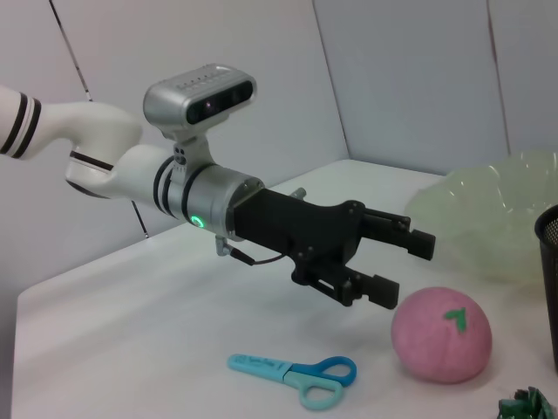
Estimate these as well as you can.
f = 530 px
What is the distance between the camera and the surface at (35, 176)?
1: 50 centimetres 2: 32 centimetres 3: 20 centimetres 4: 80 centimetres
4
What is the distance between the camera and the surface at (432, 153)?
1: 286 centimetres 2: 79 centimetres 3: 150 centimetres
2
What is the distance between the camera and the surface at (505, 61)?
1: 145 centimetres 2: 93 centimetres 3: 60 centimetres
3
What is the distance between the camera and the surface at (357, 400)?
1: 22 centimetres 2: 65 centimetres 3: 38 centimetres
3
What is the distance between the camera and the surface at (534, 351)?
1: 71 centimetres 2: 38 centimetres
2
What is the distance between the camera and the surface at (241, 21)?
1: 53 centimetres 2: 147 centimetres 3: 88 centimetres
3
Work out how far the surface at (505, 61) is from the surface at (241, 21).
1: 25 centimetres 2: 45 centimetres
2
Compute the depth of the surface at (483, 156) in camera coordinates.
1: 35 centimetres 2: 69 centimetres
2
